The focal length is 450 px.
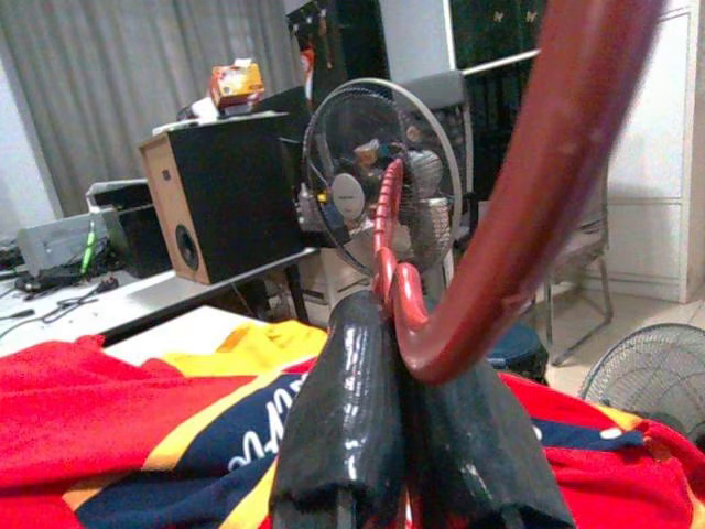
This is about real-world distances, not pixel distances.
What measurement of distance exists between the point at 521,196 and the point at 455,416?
31mm

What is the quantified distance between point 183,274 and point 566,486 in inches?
40.55

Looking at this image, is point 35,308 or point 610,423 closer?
point 610,423

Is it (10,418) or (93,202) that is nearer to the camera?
(10,418)

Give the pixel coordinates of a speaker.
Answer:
(215, 204)

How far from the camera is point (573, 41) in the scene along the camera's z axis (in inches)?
1.80

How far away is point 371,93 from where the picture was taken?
35.08 inches

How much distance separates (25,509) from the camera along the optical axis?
287 mm

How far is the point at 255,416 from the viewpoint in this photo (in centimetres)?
32.8

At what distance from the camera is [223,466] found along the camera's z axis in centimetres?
30.3

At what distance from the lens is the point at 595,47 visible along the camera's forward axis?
45mm

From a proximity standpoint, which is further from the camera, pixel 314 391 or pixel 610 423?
pixel 610 423

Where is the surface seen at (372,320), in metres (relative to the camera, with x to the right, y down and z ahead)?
(0.003, 0.010, 0.077)

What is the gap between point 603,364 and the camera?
3.137 ft

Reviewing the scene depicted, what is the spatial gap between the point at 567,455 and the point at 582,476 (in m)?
0.026

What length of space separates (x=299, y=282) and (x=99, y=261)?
66.7cm

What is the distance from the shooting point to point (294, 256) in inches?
45.74

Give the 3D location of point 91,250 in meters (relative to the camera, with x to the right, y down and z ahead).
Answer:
(-0.841, -0.043, 1.411)
